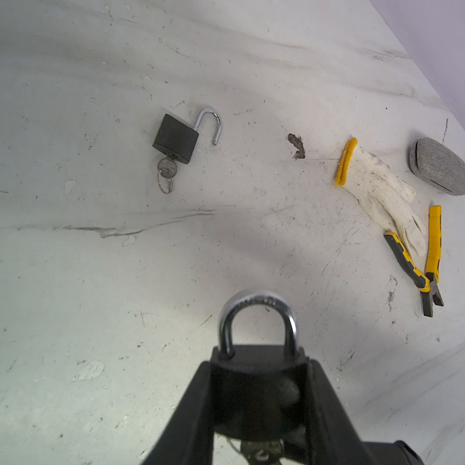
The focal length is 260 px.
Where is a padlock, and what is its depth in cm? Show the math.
Location: (257, 373)
Endpoints: (211, 365), (307, 365)
Apparent span = 307 - 211 = 96 px
True span ≈ 3.1 cm
Depth = focal length * true span / apparent span = 260 * 3.1 / 96 = 8.4 cm
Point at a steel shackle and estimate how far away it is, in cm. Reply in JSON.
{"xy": [250, 297], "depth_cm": 8.2}
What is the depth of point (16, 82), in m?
0.181
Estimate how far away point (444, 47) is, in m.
0.442
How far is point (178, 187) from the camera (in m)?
0.235
